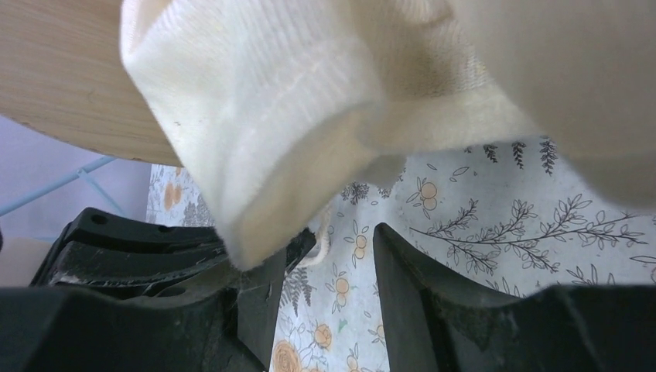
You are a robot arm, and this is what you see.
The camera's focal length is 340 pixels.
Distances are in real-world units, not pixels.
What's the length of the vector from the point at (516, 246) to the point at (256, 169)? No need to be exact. around 15 cm
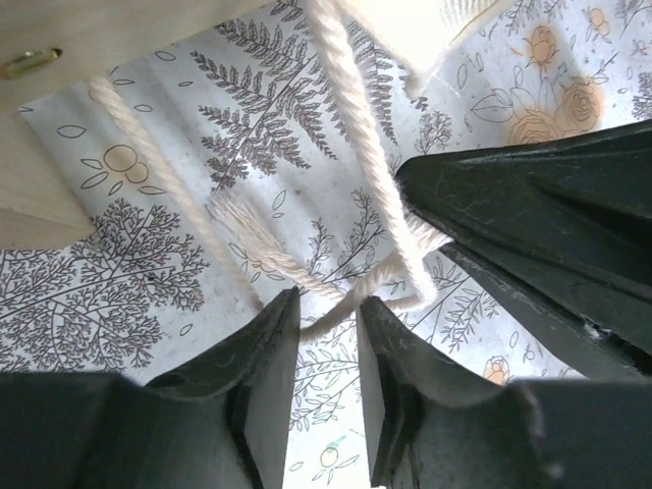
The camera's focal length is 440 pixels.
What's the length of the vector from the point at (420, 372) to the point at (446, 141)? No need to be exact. around 15 cm
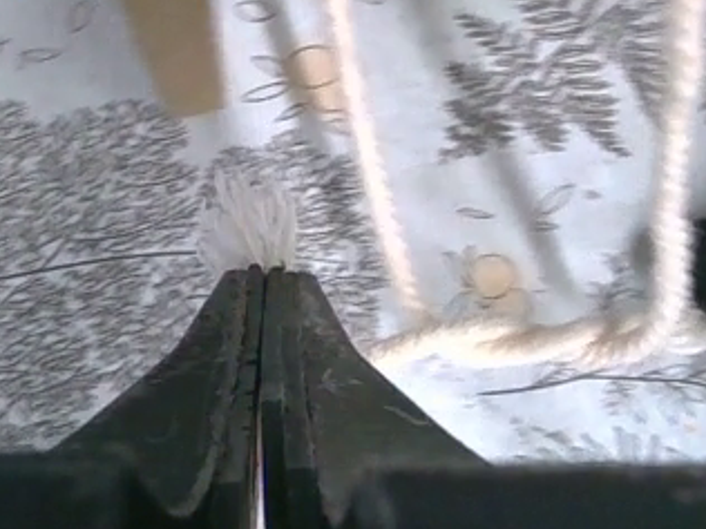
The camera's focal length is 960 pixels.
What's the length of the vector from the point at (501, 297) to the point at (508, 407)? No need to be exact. around 2 cm
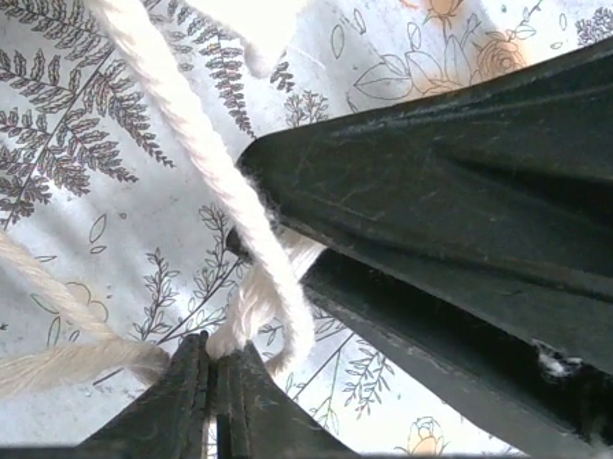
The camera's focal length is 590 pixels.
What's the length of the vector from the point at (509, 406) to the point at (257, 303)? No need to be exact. around 5 cm
